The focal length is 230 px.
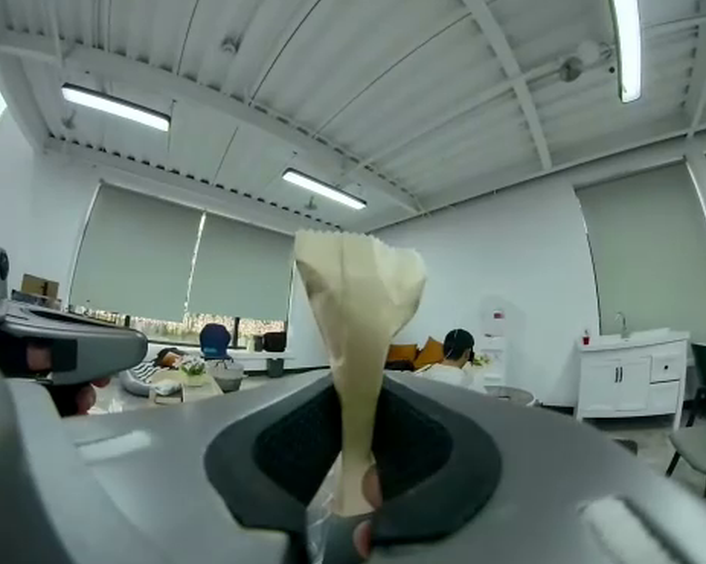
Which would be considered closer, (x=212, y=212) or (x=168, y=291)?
(x=168, y=291)

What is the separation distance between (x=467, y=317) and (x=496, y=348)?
58.7 centimetres

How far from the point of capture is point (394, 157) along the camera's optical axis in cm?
239.2

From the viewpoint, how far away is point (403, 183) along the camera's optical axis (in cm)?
292.2

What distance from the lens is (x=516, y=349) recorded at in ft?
7.317

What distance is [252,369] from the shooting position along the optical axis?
3.457 meters

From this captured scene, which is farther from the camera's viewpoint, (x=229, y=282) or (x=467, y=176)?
(x=229, y=282)

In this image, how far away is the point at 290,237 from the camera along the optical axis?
4231mm

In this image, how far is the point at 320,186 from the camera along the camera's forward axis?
2416mm

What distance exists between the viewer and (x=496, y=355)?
2187mm

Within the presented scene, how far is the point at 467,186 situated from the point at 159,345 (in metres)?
4.788

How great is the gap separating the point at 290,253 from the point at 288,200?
3.442 ft

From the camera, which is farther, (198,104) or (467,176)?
(467,176)

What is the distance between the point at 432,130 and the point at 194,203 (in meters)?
3.496

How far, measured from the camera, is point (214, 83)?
1.358 meters

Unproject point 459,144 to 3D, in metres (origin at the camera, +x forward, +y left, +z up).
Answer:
(2.042, -1.137, 1.445)

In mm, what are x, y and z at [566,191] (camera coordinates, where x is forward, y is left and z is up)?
(1919, -2447, 974)

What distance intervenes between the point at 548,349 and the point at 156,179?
5.391 meters

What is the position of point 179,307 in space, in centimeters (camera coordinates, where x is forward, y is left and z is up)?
(301.9, 260.1, -43.0)

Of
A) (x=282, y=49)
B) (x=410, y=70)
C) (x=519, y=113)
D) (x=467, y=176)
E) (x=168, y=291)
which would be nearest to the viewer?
(x=282, y=49)

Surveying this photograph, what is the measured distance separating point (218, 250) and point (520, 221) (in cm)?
433.2

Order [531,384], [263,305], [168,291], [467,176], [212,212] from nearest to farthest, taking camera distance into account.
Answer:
[531,384] < [467,176] < [168,291] < [212,212] < [263,305]

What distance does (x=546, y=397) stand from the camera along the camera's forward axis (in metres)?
1.893
